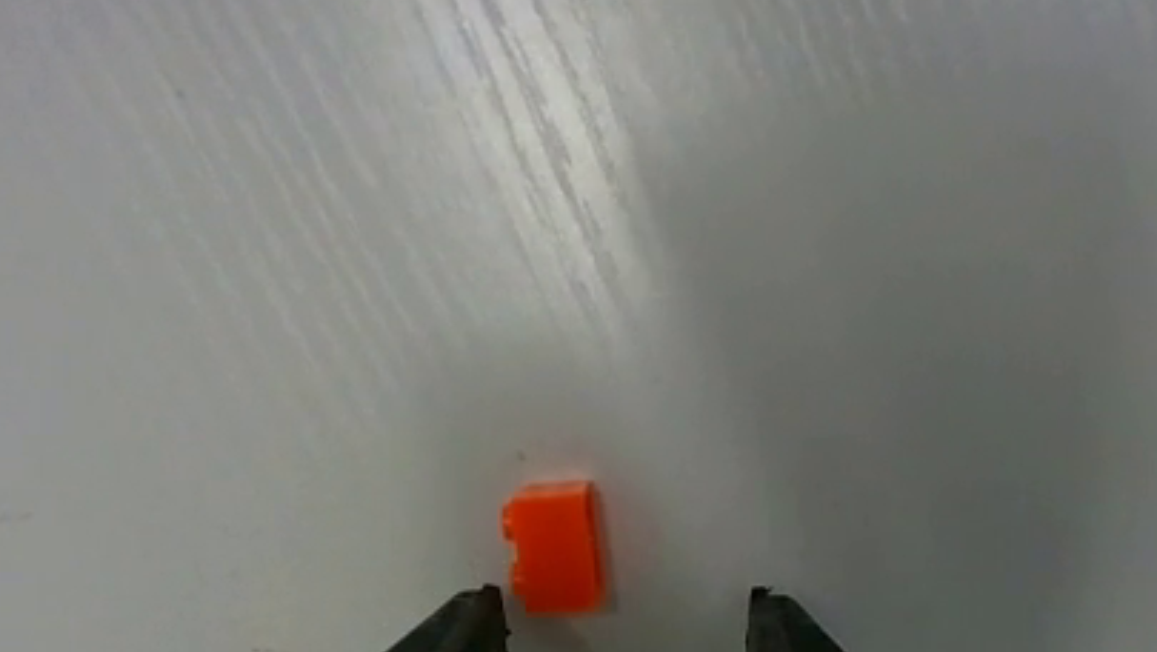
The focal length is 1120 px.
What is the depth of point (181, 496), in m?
0.15
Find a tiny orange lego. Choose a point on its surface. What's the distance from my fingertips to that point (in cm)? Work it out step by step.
Where the fingertips would meet: pixel (622, 621), depth ≈ 14.9 cm
Tiny orange lego: pixel (555, 544), depth ≈ 14.9 cm
Ahead = object depth − fingertip depth = 14.9 − 14.9 = 0.0 cm
Right of the fingertips ≈ -0.9 cm
Down from the fingertips ≈ -1.0 cm
Straight-line distance = √(ahead² + right² + down²) = √(0.0² + (-0.9)² + (-1.0)²) = 1.3 cm
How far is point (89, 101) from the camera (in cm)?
14.1
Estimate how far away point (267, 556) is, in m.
0.15
